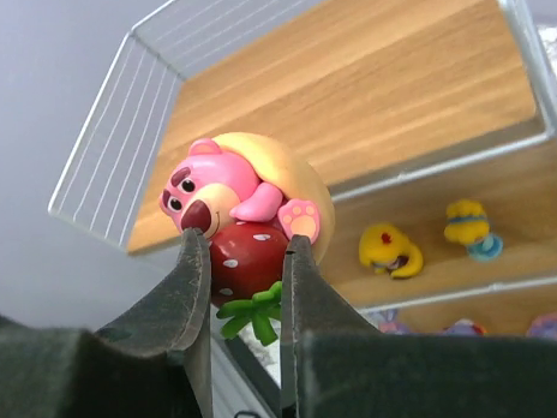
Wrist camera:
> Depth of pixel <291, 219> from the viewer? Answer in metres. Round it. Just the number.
0.15
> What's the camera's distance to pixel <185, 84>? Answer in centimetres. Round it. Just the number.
45
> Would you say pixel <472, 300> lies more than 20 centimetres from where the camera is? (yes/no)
Yes
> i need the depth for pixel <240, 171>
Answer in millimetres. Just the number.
153
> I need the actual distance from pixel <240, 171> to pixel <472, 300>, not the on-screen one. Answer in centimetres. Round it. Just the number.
52
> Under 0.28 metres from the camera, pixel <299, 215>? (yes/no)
Yes
